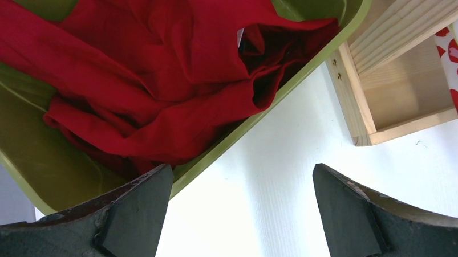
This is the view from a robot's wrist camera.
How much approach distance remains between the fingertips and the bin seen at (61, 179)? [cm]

Looks like 4.4 cm.

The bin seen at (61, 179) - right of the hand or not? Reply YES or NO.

NO.

